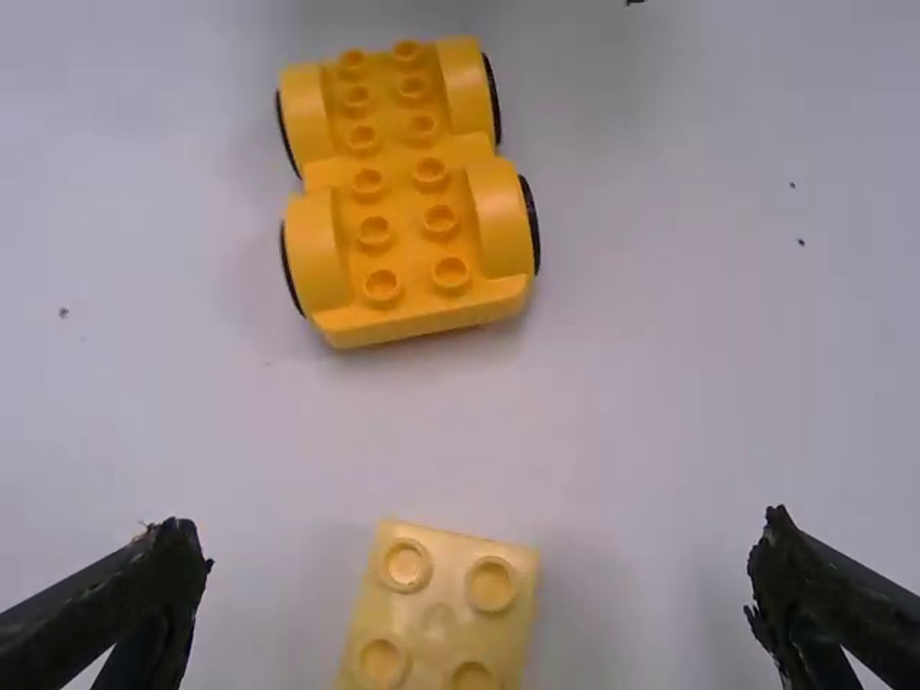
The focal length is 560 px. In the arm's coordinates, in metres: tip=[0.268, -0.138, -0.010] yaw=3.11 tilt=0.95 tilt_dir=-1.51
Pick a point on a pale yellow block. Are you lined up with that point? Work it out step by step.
Pale yellow block: at (439, 617)
Where the gripper would land if lowered vertically: (482, 562)
Offset right in the image ≈ -0.008 m
Offset up in the image ≈ -0.009 m
Image right, in the arm's axes = (cos(yaw), sin(yaw)) = (cos(3.11), sin(3.11)) = (-1.000, 0.032)
Image up, in the arm's axes = (-sin(yaw), cos(yaw)) = (-0.032, -1.000)
Move = offset right × image right + offset up × image up = -0.008 × (-1.000, 0.032) + (-0.009) × (-0.032, -1.000) = (0.008, 0.009) m
Target = tip + move = (0.268, -0.138) + (0.008, 0.009) = (0.276, -0.129) m
Length of the move = √(0.008² + 0.009²) = 0.012 m
Lined up (within 0.02 m)? 0.012 < 0.02, so yes
